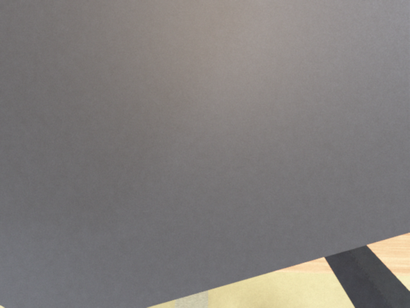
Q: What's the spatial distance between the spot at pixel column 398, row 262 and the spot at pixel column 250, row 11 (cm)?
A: 18 cm
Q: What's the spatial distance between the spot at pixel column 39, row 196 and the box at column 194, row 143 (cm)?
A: 2 cm
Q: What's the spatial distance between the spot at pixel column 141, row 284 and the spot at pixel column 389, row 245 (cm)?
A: 15 cm
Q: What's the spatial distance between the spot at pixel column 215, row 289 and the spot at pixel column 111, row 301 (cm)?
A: 188 cm
